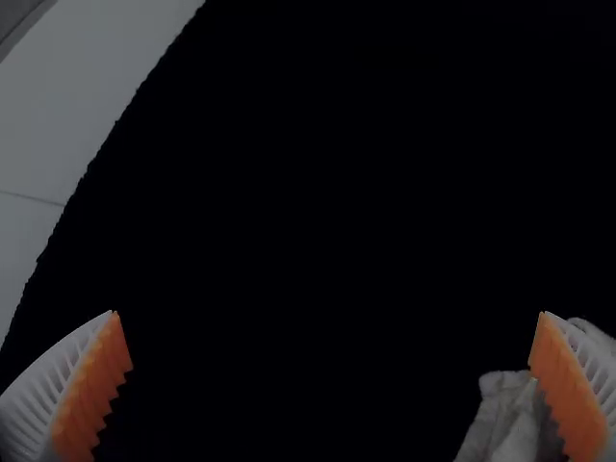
- Where along the depth axis is the surface at (70,361), counting from the camera? No need to be exact.
- ~10 cm
- what is distance between the surface at (148,63) and the surface at (76,383)
No need to be exact.
- ~36 cm
- How far is the surface at (65,375) to the surface at (6,185)? No need to be exact.
- ~29 cm
- Can you tell how far the surface at (18,130) is from the camera? No need to be exact.
- ~34 cm
- Could you tell me how far apart the surface at (45,69) and the surface at (70,361) really are? No need to be exact.
- ~40 cm
